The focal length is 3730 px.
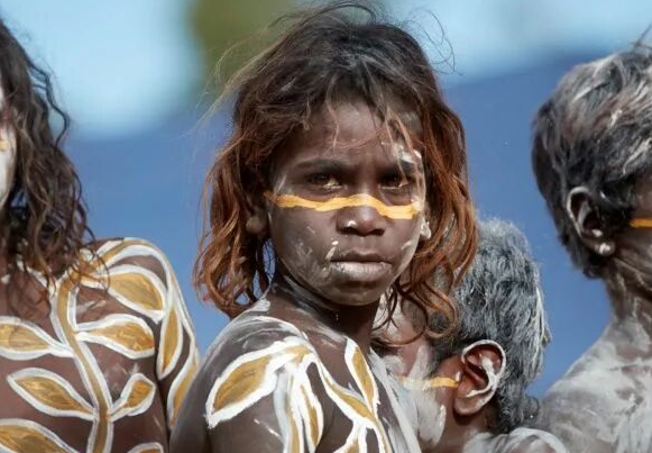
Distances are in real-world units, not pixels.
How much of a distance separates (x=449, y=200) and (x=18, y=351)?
1.01 metres

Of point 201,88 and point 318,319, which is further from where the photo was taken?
point 201,88

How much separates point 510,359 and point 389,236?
1149 millimetres

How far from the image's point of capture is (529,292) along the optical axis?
609 cm

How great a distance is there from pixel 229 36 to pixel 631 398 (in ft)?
13.3

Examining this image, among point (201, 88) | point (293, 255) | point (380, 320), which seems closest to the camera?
point (293, 255)

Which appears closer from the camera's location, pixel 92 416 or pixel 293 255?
pixel 293 255

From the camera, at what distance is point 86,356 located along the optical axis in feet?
19.7

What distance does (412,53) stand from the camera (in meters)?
5.12

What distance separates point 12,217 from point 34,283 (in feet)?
0.63

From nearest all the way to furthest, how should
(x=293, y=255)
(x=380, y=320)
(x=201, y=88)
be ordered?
(x=293, y=255) → (x=380, y=320) → (x=201, y=88)

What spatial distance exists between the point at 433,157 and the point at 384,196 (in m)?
0.21

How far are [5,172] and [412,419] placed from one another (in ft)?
2.63

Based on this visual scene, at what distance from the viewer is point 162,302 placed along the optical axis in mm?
6208

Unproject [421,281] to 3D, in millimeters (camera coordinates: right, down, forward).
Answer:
(138, 80, 5395)

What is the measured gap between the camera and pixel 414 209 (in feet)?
16.1

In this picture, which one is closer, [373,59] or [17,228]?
[373,59]

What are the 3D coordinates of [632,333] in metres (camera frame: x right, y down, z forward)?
(0.54, 0.19, 6.57)

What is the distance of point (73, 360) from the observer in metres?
5.97

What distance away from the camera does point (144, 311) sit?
6.15 metres

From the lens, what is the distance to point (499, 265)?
6068 mm

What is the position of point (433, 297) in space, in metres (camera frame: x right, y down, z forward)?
(0.16, 0.10, 5.47)

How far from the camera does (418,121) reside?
16.5 feet
